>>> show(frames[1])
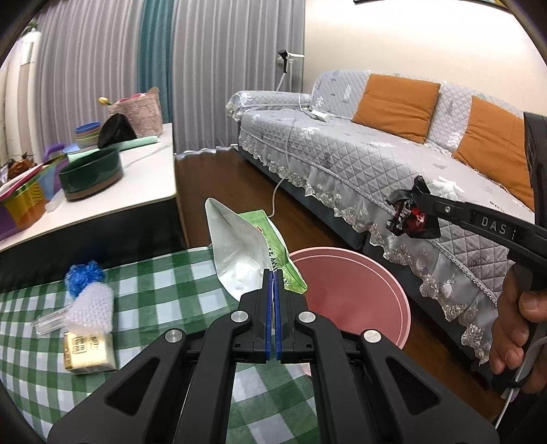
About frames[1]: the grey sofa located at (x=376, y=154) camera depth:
537 mm
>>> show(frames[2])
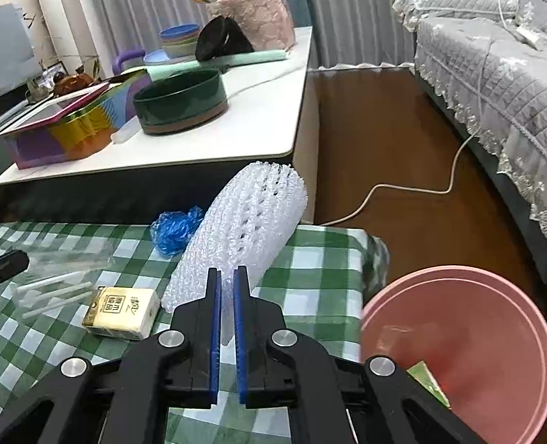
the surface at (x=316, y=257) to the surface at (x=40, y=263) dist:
408 mm
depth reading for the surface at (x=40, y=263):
387 mm
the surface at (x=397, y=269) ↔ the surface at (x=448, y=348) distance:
303 mm
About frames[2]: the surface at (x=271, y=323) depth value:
92 mm
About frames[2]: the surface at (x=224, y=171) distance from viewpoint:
345 mm
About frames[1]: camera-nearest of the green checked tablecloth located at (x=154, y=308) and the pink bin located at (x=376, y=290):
The green checked tablecloth
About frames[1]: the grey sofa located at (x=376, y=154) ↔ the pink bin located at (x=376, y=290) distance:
392 mm
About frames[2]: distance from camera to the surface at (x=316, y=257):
335 mm
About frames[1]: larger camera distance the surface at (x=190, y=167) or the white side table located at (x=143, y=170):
The surface at (x=190, y=167)
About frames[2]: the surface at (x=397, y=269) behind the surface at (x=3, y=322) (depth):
377 mm
